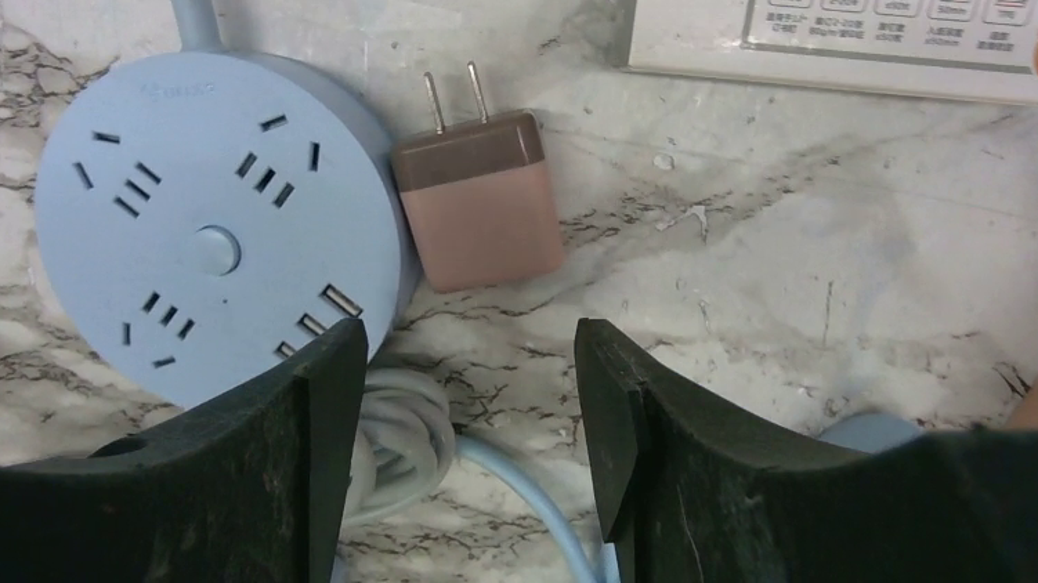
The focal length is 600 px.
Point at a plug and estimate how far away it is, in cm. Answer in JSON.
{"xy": [467, 167], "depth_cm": 15.9}
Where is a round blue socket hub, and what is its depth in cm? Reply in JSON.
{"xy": [220, 220], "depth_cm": 16.7}
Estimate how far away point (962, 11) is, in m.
0.133
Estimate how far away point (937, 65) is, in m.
0.136
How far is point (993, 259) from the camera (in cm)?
18.2
